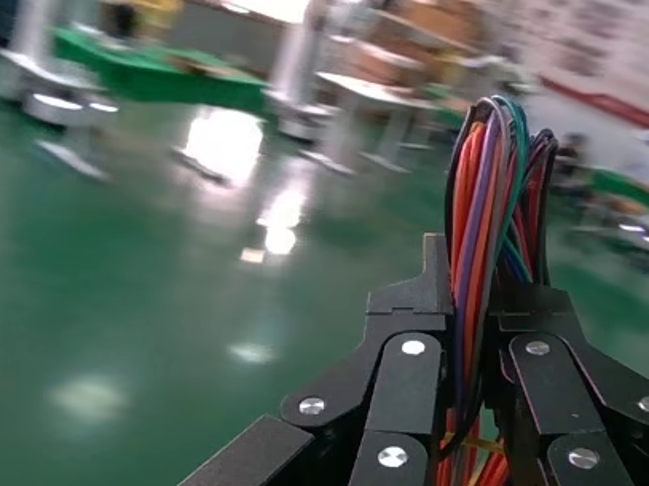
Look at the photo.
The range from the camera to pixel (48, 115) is 4.46 metres.
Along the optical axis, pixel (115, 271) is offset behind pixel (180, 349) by 0.41 metres.
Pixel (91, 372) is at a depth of 2.35 metres.
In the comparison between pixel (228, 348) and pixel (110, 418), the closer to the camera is pixel (110, 418).
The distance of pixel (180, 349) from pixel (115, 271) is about 0.59 metres.
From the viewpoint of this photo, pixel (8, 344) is 2.37 metres away.
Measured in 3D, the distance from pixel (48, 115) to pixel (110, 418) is 2.82 metres.
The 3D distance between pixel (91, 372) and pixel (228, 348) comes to 0.54 metres.
